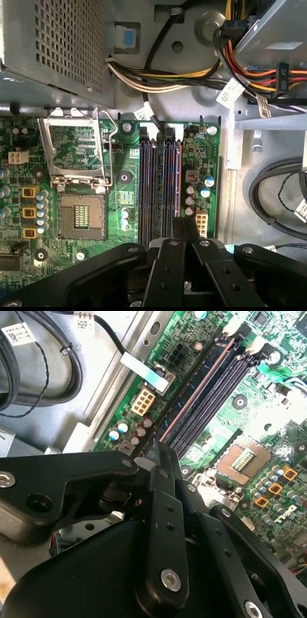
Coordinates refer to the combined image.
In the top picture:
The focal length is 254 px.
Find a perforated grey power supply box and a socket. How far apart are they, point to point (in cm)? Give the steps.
Perforated grey power supply box: at (57, 45), depth ≈ 10.7 cm
Socket: at (79, 214), depth ≈ 22.4 cm
Gap in the image plane ≈ 10.4 cm
Depth gap = 22.4 - 10.7 = 11.7 cm
Straight-line distance = sqrt(gap in the image plane^2 + depth gap^2) = sqrt(10.4^2 + 11.7^2) = 15.7 cm
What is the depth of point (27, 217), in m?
0.22
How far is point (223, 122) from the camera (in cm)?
22.4
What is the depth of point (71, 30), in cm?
12.3
